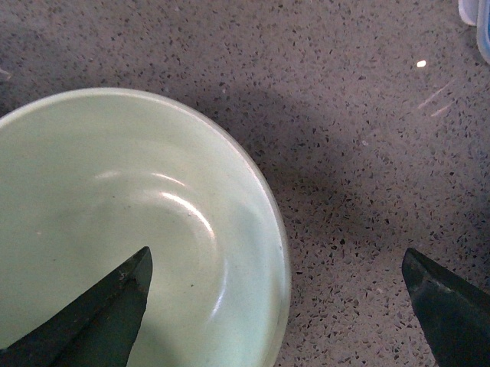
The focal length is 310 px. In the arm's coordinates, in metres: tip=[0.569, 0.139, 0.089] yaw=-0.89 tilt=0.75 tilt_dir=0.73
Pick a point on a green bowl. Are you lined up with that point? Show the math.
Green bowl: at (111, 171)
Where the gripper would land if lowered vertically: (269, 255)
Error right in the picture ≈ -0.074 m
Error up in the picture ≈ 0.038 m
Picture right, in the arm's axes = (cos(yaw), sin(yaw)) = (cos(-0.89), sin(-0.89)) = (0.629, -0.777)
Picture up, in the arm's axes = (-sin(yaw), cos(yaw)) = (0.777, 0.629)
Move = error right · picture right + error up · picture up = -0.074 · (0.629, -0.777) + 0.038 · (0.777, 0.629) = (-0.017, 0.081) m
Target = tip + move = (0.569, 0.139) + (-0.017, 0.081) = (0.552, 0.220) m
Distance to move = √((-0.017)² + 0.081²) = 0.083 m
Lined up (within 0.02 m)? 0.083 ≥ 0.02, so no
